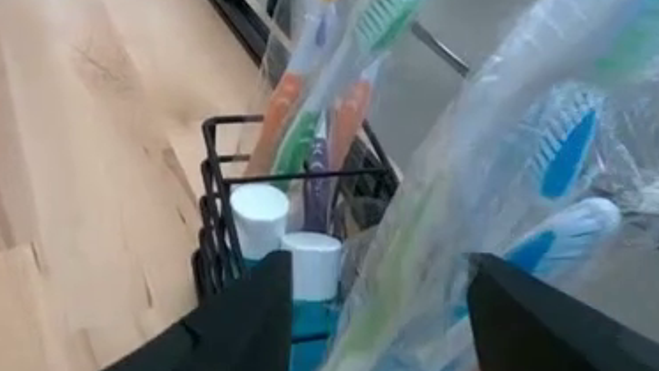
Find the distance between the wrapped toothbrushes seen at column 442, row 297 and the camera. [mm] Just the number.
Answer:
138
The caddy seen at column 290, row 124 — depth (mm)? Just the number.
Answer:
223
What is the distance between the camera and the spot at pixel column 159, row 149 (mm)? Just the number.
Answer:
378
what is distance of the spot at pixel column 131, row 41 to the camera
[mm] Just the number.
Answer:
466
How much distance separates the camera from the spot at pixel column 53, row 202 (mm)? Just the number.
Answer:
329
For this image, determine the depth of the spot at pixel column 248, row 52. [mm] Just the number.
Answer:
485
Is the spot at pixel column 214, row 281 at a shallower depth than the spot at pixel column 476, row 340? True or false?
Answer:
false
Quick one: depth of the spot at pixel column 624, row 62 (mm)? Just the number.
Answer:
113
